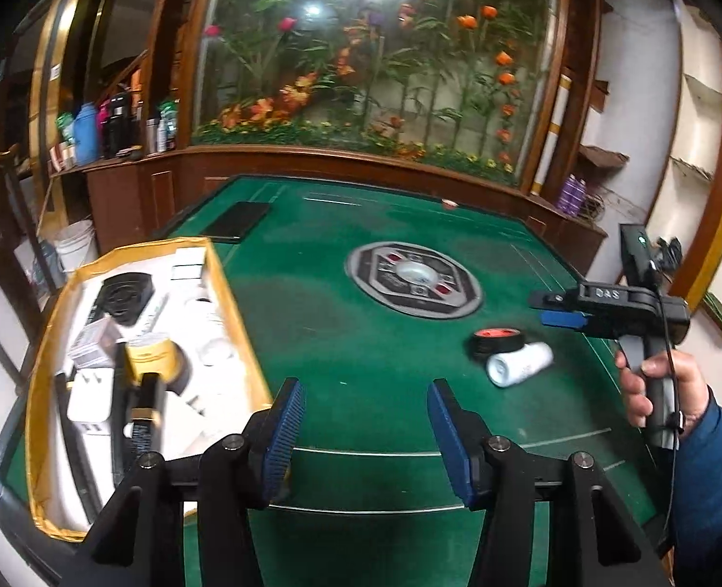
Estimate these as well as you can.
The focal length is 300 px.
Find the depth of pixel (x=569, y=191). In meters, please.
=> The z-distance from the camera to pixel (x=569, y=191) is 1.246 m.
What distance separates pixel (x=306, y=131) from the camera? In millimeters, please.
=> Pixel (x=306, y=131) lies at roughly 1256 mm from the camera.
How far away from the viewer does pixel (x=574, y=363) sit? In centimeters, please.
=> Measured from the camera, pixel (x=574, y=363) is 30.3 cm away.
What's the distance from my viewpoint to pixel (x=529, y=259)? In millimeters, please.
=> The distance from the camera to pixel (x=529, y=259) is 548 mm.
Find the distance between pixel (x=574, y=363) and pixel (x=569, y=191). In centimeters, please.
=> Pixel (x=574, y=363) and pixel (x=569, y=191) are 142.0 cm apart.
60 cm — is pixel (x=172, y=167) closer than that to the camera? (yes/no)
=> No.
